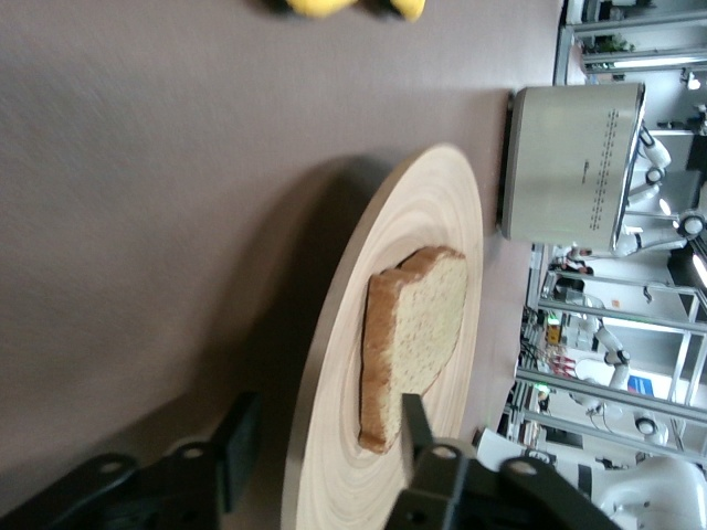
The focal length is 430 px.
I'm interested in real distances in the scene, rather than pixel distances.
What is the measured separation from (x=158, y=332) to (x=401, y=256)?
0.15 m

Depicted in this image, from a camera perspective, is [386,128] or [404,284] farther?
[386,128]

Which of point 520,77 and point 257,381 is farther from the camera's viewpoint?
point 520,77

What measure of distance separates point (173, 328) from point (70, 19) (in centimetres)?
9.5

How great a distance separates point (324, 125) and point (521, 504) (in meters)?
0.18

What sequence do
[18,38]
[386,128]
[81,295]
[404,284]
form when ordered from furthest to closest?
[386,128] → [404,284] → [81,295] → [18,38]

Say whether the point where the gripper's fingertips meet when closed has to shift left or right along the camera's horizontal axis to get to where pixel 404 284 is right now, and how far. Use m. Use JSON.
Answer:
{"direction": "right", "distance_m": 0.036}

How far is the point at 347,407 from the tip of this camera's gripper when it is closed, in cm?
7.1

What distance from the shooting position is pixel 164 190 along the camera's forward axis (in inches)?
5.47

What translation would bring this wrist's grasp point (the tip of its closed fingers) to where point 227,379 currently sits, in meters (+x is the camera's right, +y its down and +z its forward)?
(-0.044, -0.016, 0.015)

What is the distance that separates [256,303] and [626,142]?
1.980ft

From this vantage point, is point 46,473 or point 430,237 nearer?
point 46,473

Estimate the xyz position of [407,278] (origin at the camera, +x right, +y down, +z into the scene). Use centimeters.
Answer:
(2.7, 0.5, 23.6)

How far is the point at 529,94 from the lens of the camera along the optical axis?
2.139 ft

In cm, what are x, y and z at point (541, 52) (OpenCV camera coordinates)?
(41.6, -49.0, 95.6)

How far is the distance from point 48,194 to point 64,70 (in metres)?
0.03

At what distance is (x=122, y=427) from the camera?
13.7 centimetres

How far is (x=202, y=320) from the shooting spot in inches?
6.38

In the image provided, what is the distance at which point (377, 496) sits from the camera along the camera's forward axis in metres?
0.29

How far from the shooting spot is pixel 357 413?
25.1cm

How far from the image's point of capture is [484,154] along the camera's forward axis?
570 mm

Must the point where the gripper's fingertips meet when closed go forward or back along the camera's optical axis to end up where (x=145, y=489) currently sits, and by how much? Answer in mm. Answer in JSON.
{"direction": "back", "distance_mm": 57}

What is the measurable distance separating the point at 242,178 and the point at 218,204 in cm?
1.7

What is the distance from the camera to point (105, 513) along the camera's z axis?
0.10 metres

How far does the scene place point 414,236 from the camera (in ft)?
0.88

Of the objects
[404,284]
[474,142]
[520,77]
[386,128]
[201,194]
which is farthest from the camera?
[520,77]

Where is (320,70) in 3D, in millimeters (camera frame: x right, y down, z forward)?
(-18, -97, 208)
